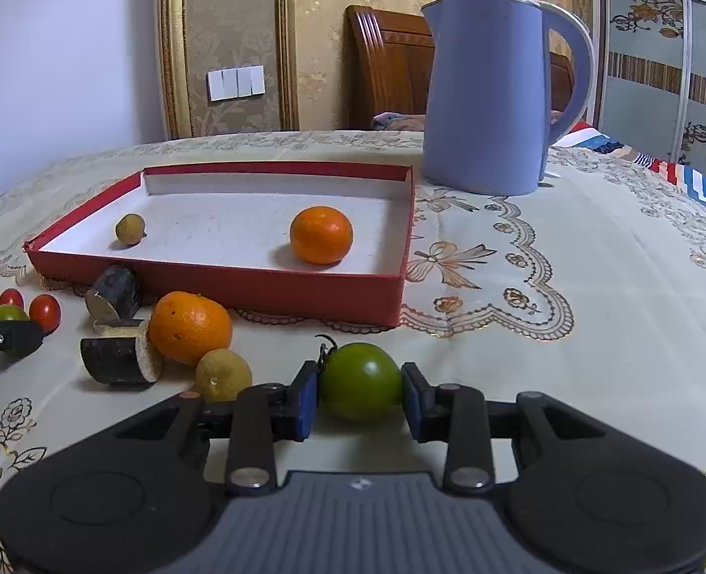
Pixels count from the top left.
> Estimate the camera's range to the red tray located at <320, 289>. Round it.
8 inches
> Find which of the mandarin located at <321, 235> and the blue kettle located at <491, 90> lies farther from the camera.
the blue kettle
> What's the 3D distance the bench located at <597, 342> to the stemmed green tomato located at <361, 381>? Round it.
6 inches
> Please tell me the depth of the small yellowish fruit located at <223, 375> as seen from the camera. Round it.
6 inches
